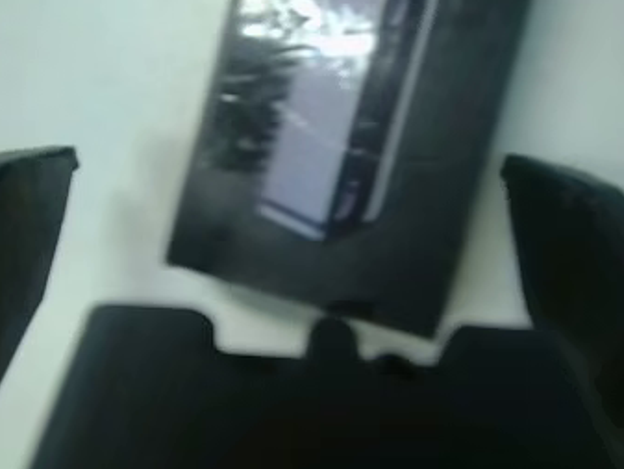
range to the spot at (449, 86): 9.6 cm
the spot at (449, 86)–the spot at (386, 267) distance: 3.4 cm
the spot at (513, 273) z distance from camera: 11.7 cm
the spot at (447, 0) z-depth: 9.5 cm
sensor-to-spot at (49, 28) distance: 12.6 cm
